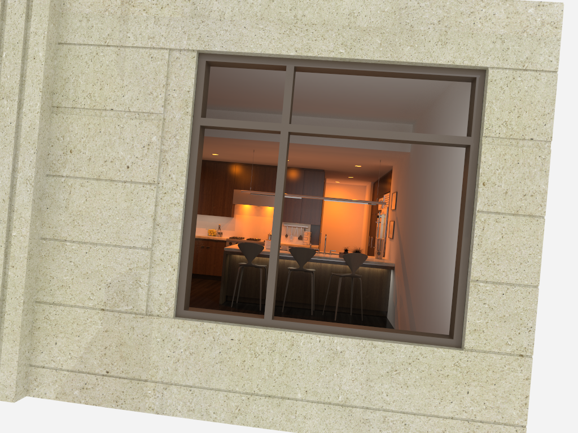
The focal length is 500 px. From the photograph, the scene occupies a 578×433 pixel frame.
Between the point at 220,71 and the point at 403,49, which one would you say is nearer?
the point at 403,49

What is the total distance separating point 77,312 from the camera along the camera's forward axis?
4.16m

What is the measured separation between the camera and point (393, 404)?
390cm

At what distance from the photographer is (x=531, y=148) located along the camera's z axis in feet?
12.6

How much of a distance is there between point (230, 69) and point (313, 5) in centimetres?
154

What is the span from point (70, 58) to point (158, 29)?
0.80 metres

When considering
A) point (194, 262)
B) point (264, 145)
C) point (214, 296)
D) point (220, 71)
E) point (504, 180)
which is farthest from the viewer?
point (194, 262)

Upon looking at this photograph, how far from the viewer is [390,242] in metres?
8.56

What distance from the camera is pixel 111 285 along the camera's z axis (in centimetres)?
413

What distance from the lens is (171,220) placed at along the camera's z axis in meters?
4.11

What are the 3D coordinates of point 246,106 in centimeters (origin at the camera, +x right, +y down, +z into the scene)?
(-60, -155, 709)

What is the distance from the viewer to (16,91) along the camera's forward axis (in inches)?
161

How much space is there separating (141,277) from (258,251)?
375 cm

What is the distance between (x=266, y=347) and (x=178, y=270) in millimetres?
958

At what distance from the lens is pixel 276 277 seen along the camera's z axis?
418 centimetres

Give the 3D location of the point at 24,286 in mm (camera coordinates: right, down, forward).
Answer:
(-2142, 565, 4055)

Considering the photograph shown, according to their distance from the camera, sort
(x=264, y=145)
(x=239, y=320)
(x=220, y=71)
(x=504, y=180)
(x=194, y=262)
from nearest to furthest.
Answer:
1. (x=504, y=180)
2. (x=239, y=320)
3. (x=220, y=71)
4. (x=264, y=145)
5. (x=194, y=262)

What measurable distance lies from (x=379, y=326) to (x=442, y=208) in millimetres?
2980

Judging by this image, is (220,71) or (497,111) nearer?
(497,111)

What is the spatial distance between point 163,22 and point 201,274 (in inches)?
285

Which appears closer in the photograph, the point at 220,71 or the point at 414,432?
the point at 414,432

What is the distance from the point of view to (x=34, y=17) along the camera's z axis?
407 centimetres

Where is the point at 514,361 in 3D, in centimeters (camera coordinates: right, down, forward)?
(172, 111, 383)
